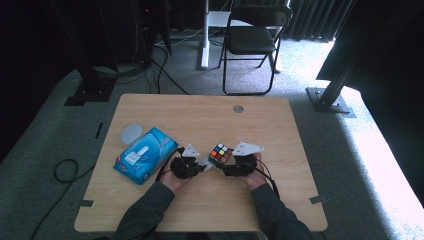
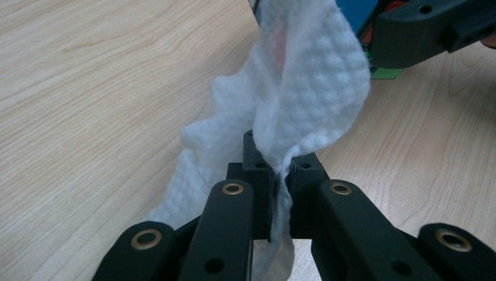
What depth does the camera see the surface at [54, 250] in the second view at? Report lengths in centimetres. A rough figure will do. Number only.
11
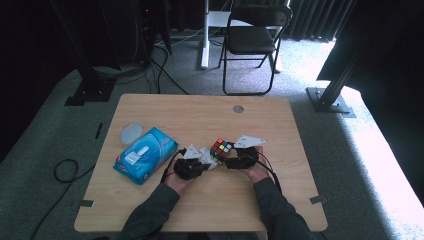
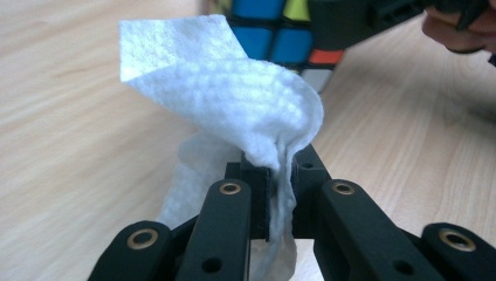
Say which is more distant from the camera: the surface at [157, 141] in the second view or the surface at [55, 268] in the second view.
surface at [157, 141] in the second view
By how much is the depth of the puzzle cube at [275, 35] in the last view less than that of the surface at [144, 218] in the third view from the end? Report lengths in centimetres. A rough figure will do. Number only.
2
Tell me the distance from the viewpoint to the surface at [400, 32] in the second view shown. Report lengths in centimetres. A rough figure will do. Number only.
7
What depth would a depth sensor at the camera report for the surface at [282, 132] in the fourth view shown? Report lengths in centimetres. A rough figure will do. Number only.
8
